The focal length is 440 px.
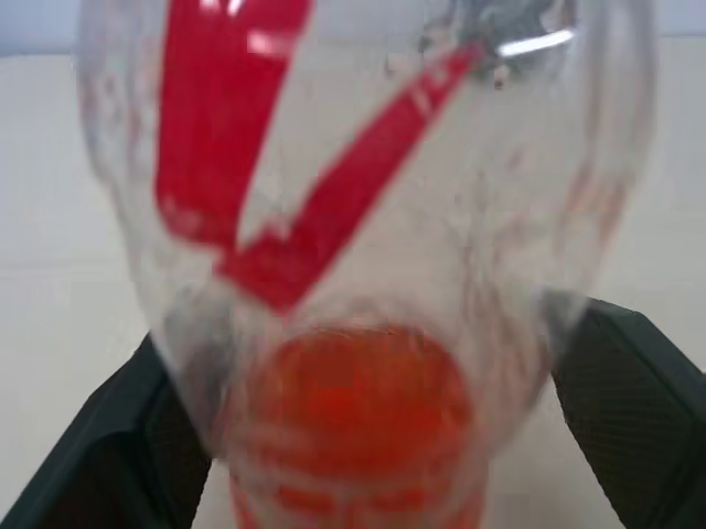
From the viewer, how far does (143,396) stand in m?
0.063

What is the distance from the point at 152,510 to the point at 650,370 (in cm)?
7.7

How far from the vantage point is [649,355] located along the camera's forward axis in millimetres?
66

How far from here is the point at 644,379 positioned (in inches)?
2.57

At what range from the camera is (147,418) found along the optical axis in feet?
0.201

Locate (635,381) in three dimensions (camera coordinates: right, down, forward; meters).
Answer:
(0.044, 0.018, 0.067)

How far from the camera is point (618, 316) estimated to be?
0.075m

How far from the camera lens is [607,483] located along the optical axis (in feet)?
0.242

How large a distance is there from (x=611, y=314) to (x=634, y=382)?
0.042ft

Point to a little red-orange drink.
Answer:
(353, 407)

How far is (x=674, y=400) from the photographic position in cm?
6.1

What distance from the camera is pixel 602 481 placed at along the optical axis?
7.5cm

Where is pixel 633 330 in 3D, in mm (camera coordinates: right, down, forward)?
(46, 11, 72)
